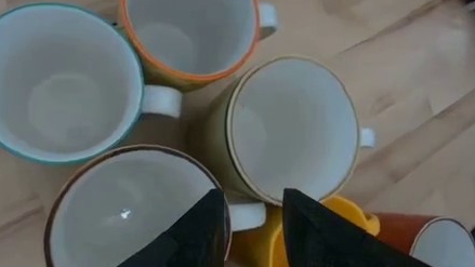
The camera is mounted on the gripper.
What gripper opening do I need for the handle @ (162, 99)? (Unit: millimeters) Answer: 23 mm.
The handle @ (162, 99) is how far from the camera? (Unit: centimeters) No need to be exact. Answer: 21 cm.
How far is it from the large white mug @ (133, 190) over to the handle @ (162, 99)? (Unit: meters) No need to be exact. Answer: 0.06 m.
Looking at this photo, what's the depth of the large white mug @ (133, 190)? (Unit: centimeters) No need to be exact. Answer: 20 cm.
